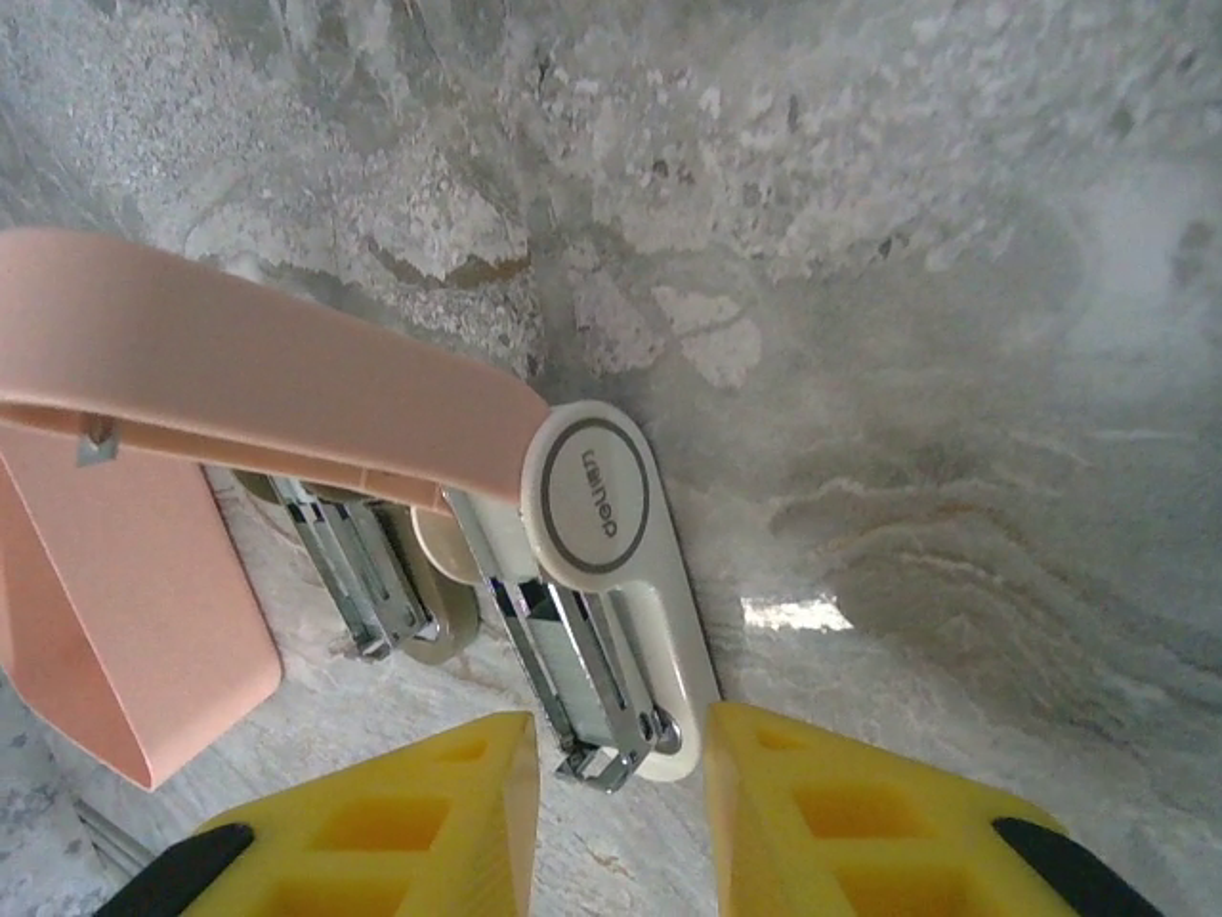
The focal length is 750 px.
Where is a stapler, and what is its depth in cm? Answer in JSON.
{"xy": [142, 348], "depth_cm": 6.3}
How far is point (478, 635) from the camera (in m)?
0.159
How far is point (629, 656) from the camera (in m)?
0.111
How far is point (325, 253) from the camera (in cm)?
14.5
